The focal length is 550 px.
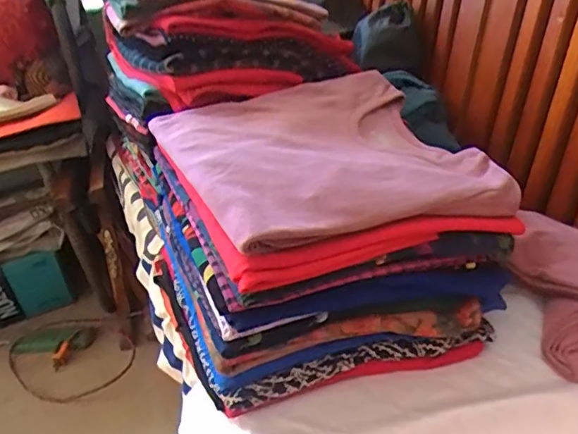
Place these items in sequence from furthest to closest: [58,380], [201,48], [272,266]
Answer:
[58,380] → [201,48] → [272,266]

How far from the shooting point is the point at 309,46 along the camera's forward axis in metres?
0.724

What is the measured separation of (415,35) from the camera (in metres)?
0.920

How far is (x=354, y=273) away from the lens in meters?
0.481

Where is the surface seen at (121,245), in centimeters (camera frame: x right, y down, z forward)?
(-33.3, 5.7, 109.2)

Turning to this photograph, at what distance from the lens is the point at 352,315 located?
506 millimetres

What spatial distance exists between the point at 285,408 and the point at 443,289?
18.8cm

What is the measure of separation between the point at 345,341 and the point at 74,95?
83.2 centimetres

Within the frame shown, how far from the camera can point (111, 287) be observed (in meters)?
1.172

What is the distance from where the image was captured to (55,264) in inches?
46.70

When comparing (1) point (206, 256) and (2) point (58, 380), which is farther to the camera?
(2) point (58, 380)

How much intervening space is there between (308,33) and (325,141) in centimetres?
18.0

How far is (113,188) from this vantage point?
981mm

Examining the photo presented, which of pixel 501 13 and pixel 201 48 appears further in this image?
pixel 501 13

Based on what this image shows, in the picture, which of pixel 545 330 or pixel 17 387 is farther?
pixel 17 387

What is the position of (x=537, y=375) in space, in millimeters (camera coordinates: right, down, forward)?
(244, 156, 540)

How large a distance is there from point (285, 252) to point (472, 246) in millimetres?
189

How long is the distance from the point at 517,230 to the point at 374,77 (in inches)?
11.92

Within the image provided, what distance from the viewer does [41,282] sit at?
1.189 meters

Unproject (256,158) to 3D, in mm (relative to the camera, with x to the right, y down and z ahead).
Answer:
(-32, -56, 528)

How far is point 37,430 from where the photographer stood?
0.944 meters

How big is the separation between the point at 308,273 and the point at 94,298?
2.990 feet

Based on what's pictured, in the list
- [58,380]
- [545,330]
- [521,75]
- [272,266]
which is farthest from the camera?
[58,380]
